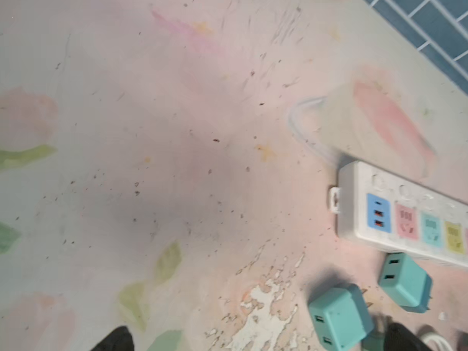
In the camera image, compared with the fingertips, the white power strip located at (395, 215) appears higher.
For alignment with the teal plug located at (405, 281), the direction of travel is right.
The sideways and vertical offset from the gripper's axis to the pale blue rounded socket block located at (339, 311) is 7.4 cm right and 10.3 cm down.
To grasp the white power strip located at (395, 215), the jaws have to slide right.
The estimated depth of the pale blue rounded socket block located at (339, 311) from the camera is 22.4 cm.
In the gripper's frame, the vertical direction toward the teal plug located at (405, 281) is down.
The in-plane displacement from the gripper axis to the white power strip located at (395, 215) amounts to 15.4 cm right and 6.4 cm down.
